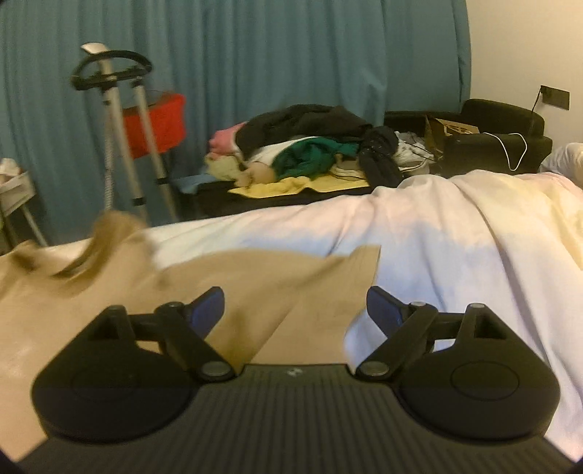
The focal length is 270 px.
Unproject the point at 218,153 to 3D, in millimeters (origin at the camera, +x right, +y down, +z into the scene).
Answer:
(-321, -299, 1055)

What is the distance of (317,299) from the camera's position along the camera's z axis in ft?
0.628

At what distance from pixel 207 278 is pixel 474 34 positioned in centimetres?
178.1

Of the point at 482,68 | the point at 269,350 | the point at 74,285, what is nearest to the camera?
the point at 269,350

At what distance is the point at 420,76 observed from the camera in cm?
117.8

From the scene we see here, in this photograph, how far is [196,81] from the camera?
1061 millimetres

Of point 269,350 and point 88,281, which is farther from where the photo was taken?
point 88,281

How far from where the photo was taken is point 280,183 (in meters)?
0.874

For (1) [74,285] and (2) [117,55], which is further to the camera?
(2) [117,55]

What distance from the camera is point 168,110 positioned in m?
0.817

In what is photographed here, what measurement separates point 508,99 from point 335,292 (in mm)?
1517

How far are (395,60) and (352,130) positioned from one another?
64.0cm

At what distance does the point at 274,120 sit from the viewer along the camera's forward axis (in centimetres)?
87.2

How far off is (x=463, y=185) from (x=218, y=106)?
3.715ft

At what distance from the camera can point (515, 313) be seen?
0.559ft

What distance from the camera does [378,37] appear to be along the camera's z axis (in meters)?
1.033

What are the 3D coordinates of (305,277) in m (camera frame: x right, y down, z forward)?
(0.008, 0.040, 0.211)

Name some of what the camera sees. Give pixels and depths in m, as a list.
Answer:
- white sheet (456,255): 0.236 m
